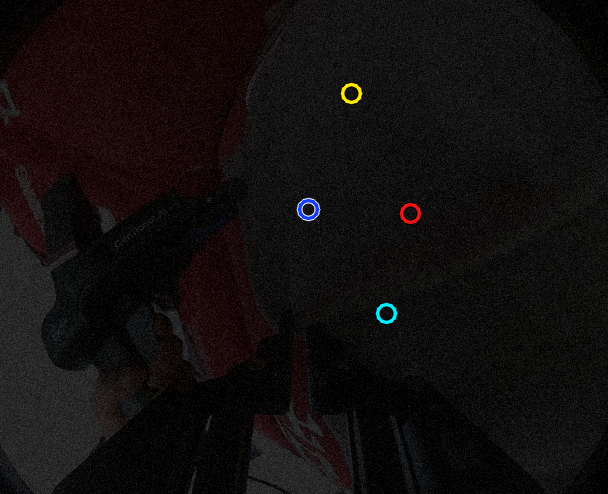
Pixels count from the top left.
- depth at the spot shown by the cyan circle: 3.7 in
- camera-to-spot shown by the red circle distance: 3.3 in
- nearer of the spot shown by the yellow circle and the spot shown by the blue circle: The spot shown by the yellow circle
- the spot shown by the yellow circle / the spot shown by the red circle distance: 2.6 in
